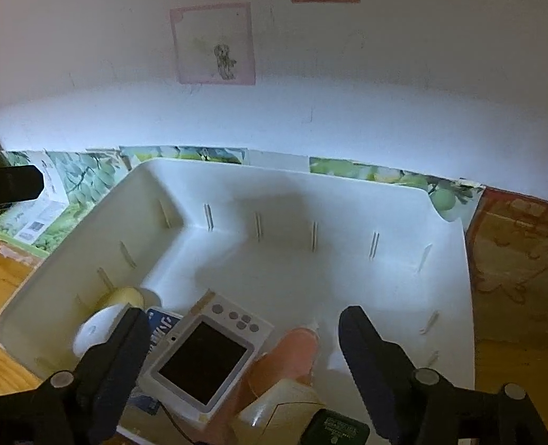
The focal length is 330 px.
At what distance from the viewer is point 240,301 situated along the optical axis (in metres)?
0.29

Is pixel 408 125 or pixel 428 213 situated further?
pixel 428 213

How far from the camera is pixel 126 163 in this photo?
0.34m

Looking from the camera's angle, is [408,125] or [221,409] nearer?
[221,409]

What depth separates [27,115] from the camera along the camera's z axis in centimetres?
34.1

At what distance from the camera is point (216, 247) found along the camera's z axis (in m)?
0.34

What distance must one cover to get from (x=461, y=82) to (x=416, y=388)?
218 mm

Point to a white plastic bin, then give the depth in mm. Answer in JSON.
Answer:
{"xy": [448, 276], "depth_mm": 222}

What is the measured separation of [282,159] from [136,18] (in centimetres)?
18.8

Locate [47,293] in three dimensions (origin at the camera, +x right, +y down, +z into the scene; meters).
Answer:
(-0.186, 0.060, 0.219)

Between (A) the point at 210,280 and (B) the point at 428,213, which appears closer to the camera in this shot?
(B) the point at 428,213

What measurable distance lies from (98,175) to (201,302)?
25.7cm

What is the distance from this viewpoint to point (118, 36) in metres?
0.25

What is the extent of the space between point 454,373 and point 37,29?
49.5cm

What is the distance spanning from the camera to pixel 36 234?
38.3 cm

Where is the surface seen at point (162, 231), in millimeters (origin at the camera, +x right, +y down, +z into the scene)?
(-128, 10, 363)

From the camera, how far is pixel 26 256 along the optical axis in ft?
1.15

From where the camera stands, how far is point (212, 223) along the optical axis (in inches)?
14.09

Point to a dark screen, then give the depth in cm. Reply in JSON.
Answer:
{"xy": [207, 358], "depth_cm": 19.1}
